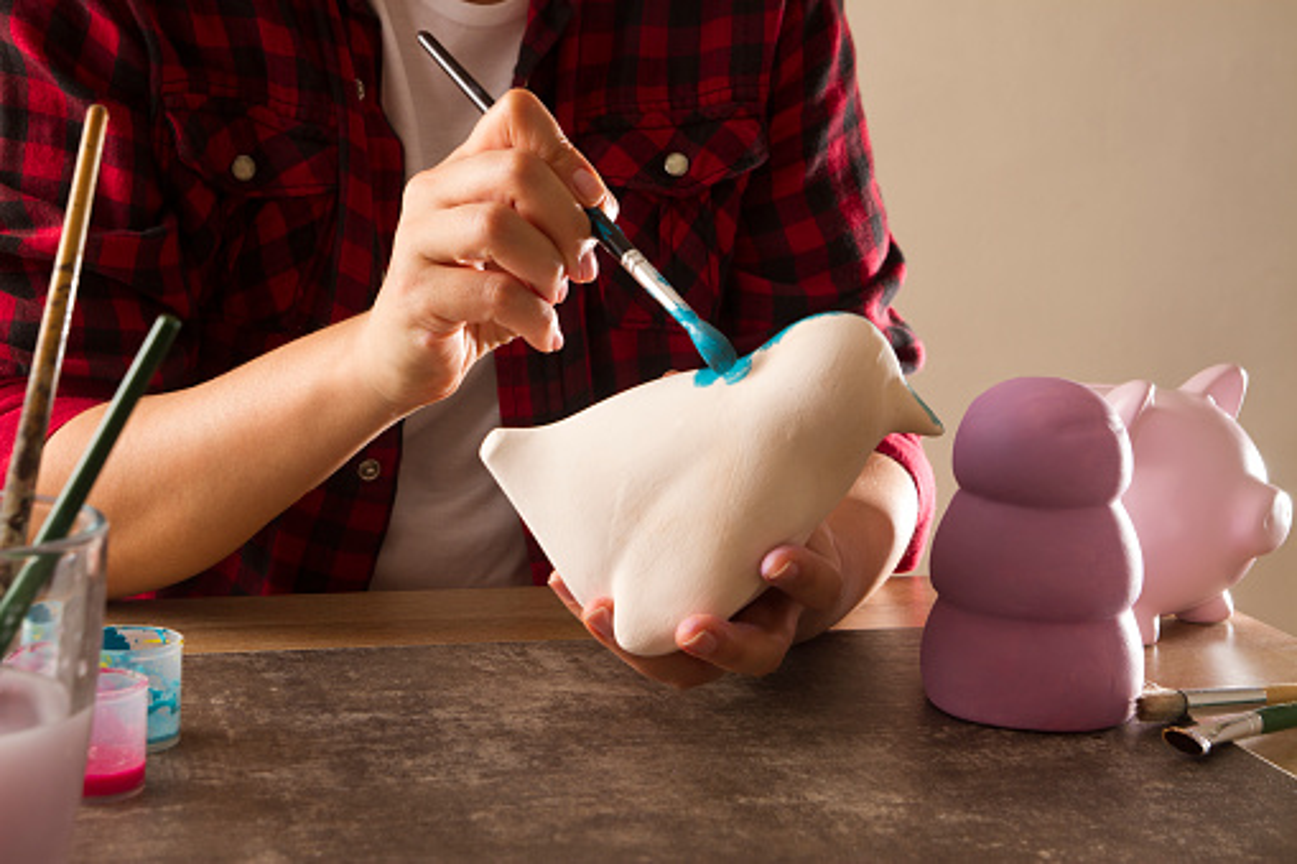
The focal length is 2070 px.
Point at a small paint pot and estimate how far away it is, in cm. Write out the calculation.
Location: (118, 737)
Edges: (110, 799), (123, 671)
Apparent size = √((123 − 110)² + (799 − 671)²) = 129 px
Real size ≈ 4.4 cm
Distance from the camera = focal length × real size ÷ apparent size = 2070 × 4.4 ÷ 129 = 70.6 cm
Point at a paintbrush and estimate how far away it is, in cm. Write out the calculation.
Location: (612, 238)
Edges: (419, 31), (732, 368)
Apparent size = √((732 − 419)² + (368 − 31)²) = 460 px
Real size ≈ 17.4 cm
Distance from the camera = focal length × real size ÷ apparent size = 2070 × 17.4 ÷ 460 = 78.3 cm
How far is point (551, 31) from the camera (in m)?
1.102
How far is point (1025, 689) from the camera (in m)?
0.799
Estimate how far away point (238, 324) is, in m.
1.084
